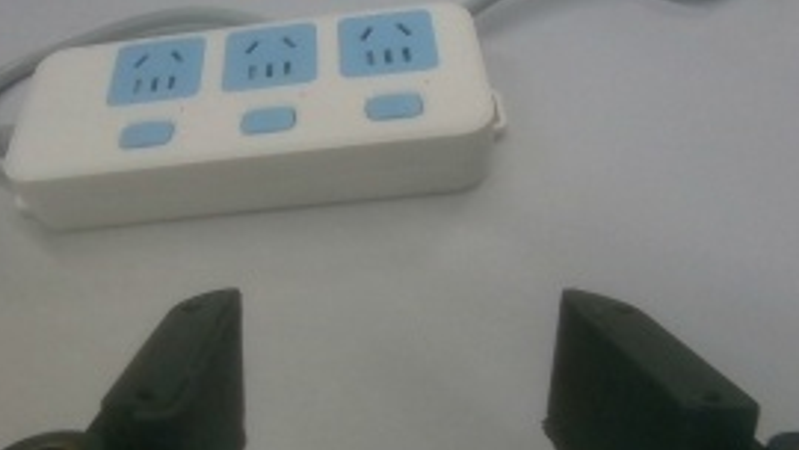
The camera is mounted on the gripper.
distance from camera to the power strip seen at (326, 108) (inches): 8.5
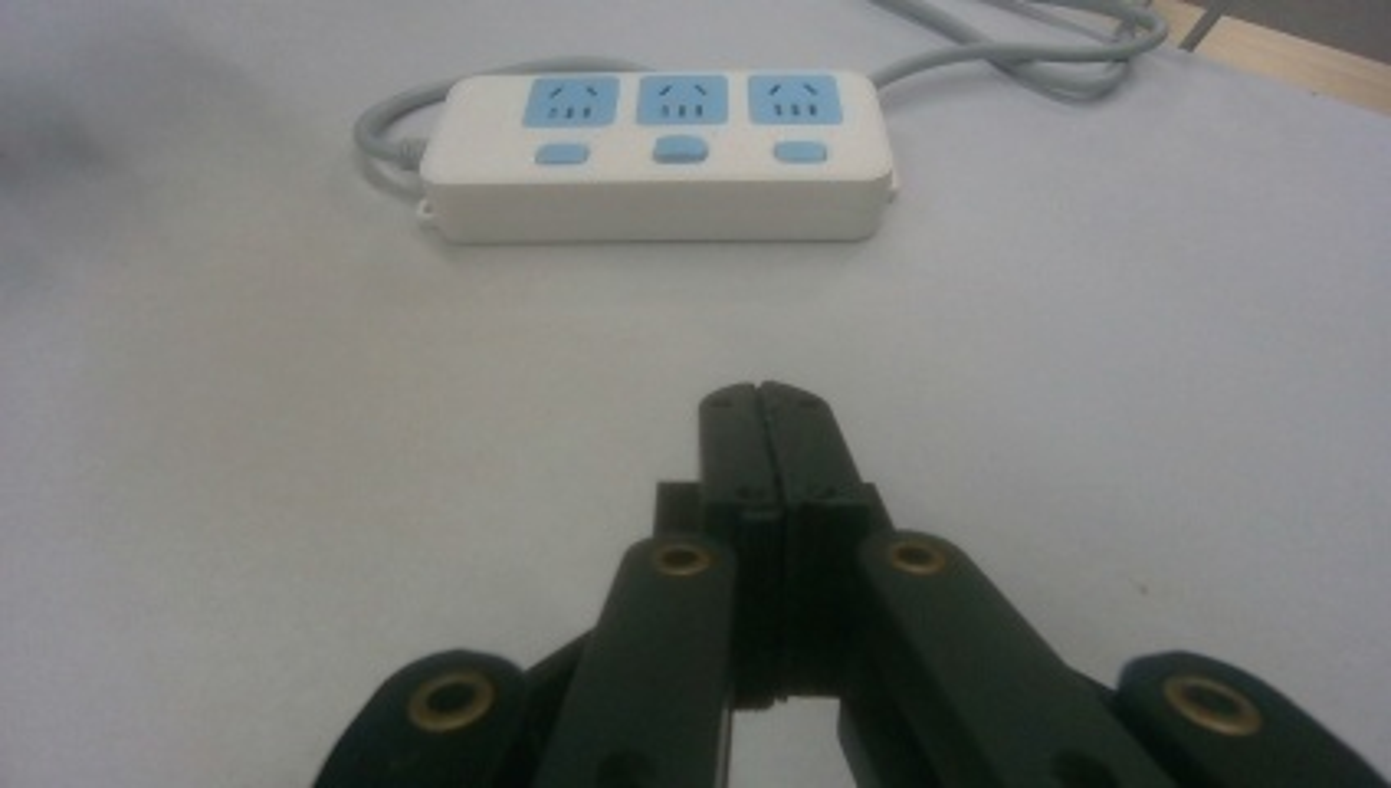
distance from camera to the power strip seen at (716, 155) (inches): 9.8
